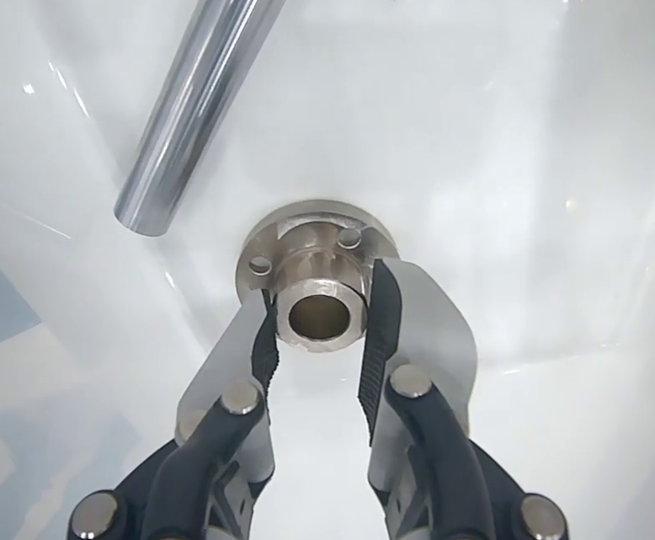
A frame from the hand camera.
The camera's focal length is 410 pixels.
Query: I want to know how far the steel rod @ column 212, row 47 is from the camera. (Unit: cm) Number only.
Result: 10.4
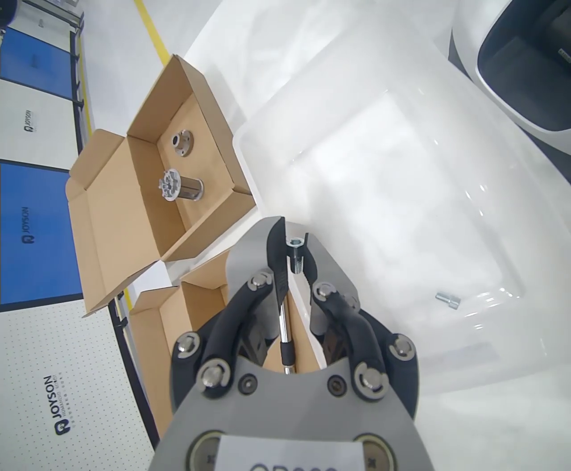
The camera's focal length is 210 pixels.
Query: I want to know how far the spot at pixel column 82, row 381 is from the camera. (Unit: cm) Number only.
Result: 136.2
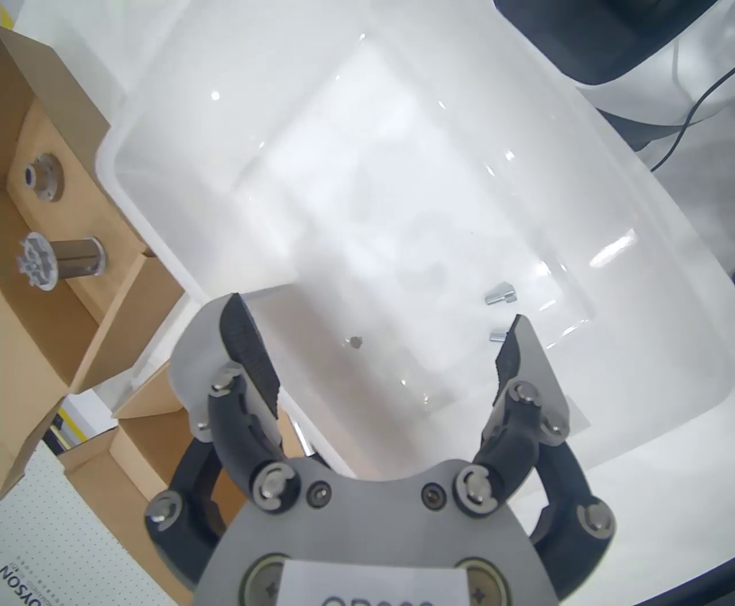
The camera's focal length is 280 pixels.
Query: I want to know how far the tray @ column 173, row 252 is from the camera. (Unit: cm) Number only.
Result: 15.5
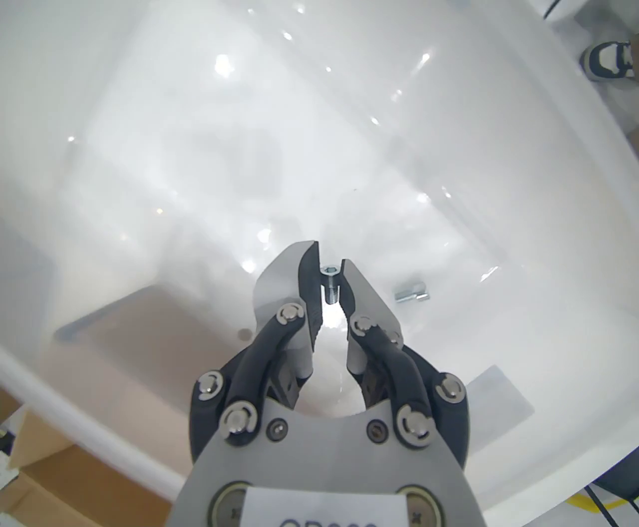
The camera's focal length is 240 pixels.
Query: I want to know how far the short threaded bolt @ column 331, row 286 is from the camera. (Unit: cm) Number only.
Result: 12.7
